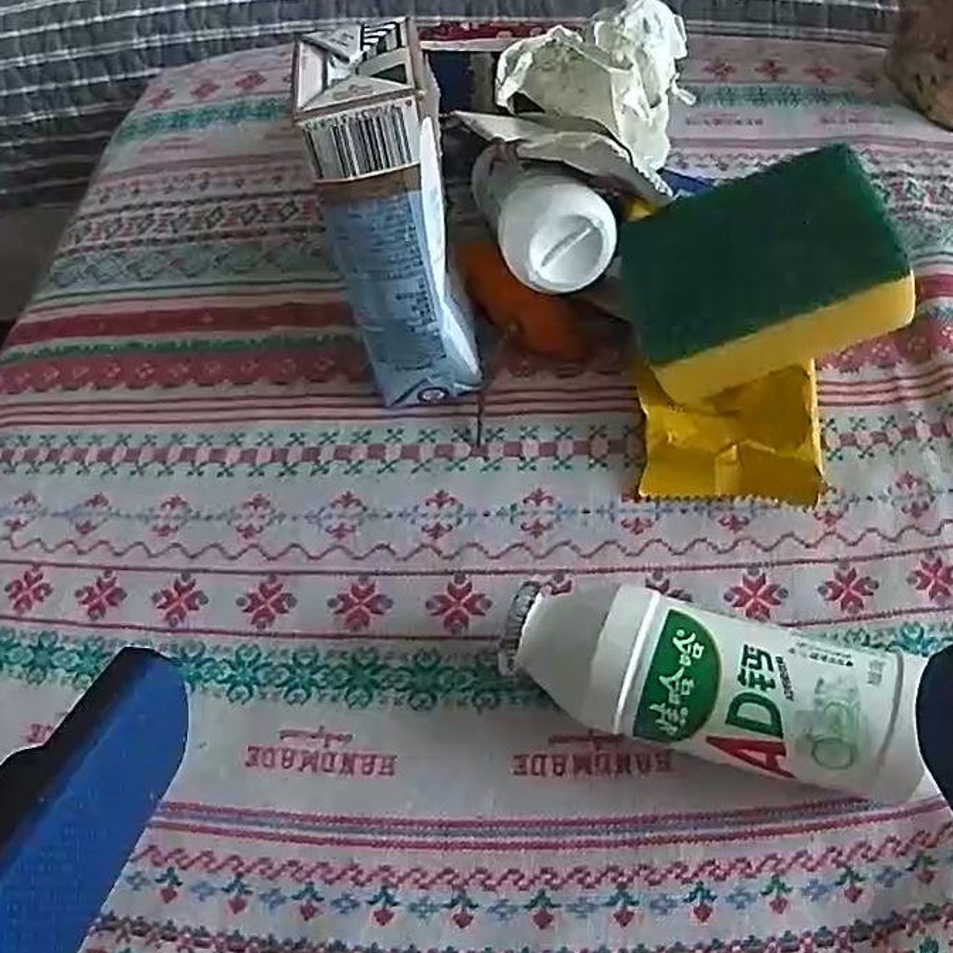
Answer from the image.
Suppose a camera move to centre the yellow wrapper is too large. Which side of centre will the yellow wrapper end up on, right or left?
left

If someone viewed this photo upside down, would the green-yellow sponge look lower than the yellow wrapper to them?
yes

